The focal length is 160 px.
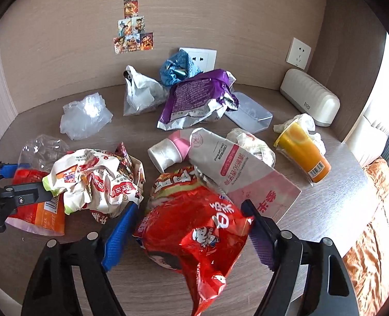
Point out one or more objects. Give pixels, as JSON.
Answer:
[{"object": "desk", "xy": [332, 179]}]

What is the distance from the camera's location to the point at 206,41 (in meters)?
0.280

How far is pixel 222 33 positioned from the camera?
10.56 inches

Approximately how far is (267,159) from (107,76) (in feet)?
1.184

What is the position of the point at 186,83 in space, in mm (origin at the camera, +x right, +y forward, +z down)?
(-10, 210, -107)

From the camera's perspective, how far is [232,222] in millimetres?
89

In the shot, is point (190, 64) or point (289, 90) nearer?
point (190, 64)

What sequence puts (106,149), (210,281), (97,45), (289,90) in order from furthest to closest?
1. (289,90)
2. (97,45)
3. (106,149)
4. (210,281)

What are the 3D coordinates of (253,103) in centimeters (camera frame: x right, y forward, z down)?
(10.3, 25.1, -9.5)

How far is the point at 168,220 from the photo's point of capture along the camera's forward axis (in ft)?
0.298

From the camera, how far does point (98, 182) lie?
97 millimetres

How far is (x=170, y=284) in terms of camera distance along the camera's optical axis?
97 millimetres

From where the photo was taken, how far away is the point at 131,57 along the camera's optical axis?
10.77 inches

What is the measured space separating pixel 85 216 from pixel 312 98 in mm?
472

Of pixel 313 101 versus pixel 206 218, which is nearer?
pixel 206 218

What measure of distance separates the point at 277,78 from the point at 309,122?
0.203 meters

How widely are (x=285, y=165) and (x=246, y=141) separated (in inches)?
3.56

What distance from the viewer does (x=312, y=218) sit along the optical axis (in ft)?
0.484
